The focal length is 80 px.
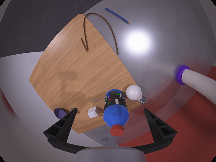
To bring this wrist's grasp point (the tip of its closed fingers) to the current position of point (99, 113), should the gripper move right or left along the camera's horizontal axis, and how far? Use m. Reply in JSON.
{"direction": "left", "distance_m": 0.039}

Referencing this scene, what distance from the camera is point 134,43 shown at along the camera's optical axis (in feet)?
0.776

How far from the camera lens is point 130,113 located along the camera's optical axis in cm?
32.7

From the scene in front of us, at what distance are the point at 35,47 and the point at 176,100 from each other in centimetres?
93.1

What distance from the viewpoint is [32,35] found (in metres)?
0.280

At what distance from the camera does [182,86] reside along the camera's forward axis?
279mm

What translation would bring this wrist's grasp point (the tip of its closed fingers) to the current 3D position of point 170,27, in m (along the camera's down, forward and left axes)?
(-0.252, 0.085, -0.241)

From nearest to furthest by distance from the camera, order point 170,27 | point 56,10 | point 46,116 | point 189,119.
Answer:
point 170,27, point 56,10, point 189,119, point 46,116

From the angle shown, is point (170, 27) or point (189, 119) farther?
point (189, 119)

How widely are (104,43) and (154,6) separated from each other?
0.840 ft

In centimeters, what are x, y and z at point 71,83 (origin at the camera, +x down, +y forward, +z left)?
(0.8, 28.7, 13.7)

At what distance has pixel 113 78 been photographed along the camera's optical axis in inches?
10.88

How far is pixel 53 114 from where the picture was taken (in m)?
1.408

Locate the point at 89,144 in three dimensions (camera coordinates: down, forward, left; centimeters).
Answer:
(173.6, 173.2, 49.9)

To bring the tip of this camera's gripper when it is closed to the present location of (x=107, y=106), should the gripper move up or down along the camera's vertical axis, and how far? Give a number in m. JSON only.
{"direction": "down", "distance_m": 0.021}

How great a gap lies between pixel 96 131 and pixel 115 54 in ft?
1.255

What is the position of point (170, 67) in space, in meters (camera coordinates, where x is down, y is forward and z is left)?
(-0.053, 0.256, -0.248)

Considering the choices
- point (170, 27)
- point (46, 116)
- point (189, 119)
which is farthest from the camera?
point (46, 116)

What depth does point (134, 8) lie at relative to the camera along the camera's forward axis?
192 millimetres

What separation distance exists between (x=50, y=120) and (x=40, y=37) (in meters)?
1.964

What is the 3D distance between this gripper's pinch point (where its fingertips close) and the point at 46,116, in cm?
219.8

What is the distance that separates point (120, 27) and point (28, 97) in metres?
2.423

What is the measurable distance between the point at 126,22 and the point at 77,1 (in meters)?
0.409

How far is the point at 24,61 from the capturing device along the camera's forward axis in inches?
40.88

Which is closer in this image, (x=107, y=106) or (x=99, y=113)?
(x=107, y=106)

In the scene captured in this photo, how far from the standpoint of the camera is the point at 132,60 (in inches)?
10.10

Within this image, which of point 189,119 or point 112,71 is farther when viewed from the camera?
point 189,119
